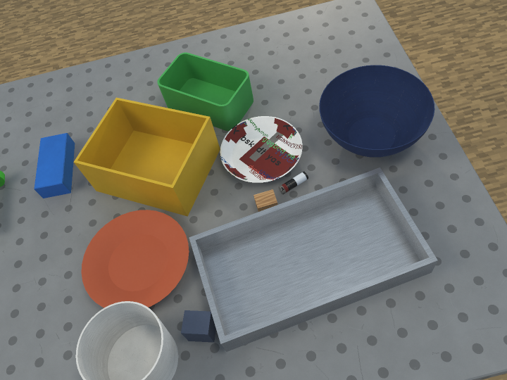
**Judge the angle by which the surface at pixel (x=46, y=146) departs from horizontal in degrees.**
0°.

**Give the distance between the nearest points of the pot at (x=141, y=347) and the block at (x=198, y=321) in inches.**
0.6 inches.

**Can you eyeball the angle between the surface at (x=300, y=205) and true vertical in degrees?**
1°.

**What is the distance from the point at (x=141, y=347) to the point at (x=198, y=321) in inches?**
3.7 inches.

